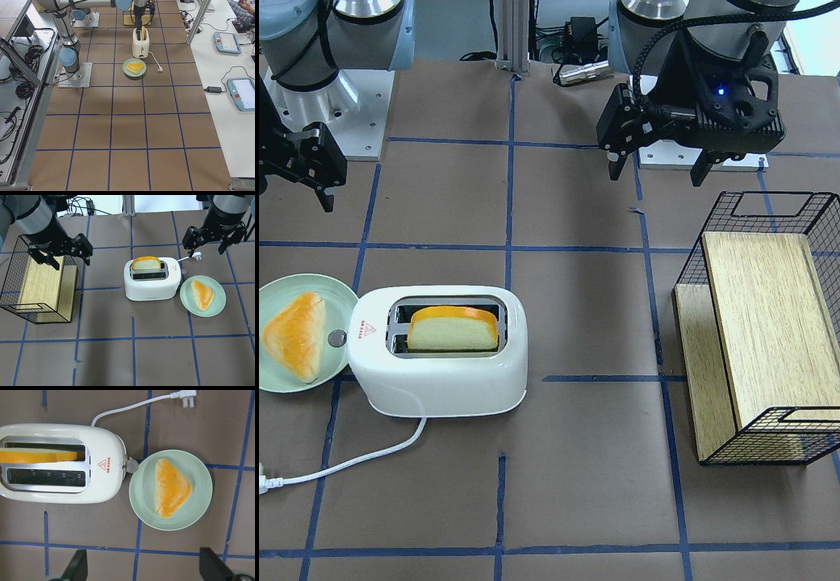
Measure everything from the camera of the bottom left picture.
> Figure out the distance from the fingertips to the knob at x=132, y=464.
18.6 centimetres.
